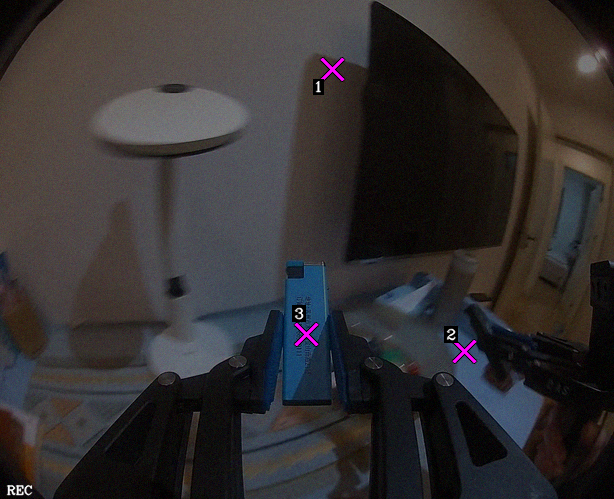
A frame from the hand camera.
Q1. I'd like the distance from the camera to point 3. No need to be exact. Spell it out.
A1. eleven centimetres

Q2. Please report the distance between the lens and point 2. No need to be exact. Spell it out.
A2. forty-three centimetres

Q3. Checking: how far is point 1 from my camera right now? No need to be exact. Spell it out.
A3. thirty-six centimetres

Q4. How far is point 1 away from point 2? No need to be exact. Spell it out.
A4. sixty-eight centimetres

